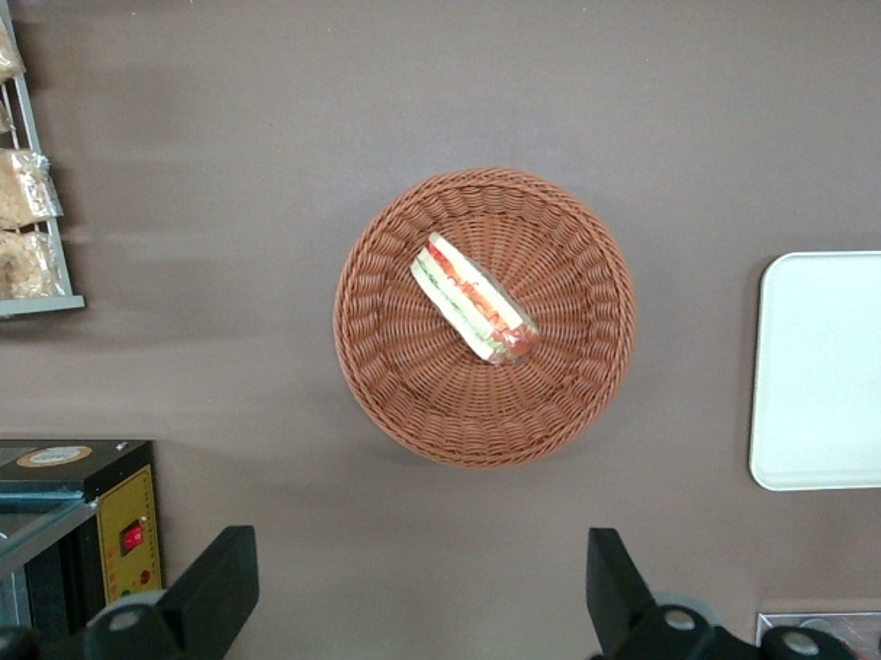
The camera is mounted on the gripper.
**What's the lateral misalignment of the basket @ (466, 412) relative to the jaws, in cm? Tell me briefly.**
Roughly 1.3 cm to the right for the basket.

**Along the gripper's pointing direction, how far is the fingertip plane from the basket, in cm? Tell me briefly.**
43.4 cm forward.

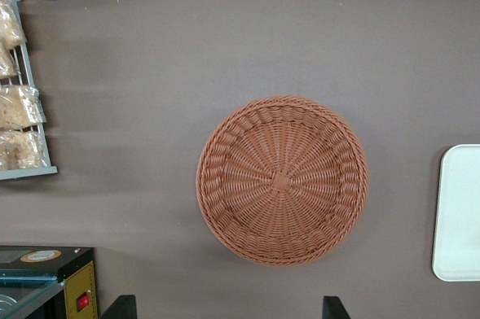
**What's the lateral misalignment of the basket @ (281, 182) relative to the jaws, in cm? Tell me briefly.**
Roughly 6.2 cm to the right for the basket.

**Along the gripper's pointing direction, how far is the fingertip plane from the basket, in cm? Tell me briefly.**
42.9 cm forward.

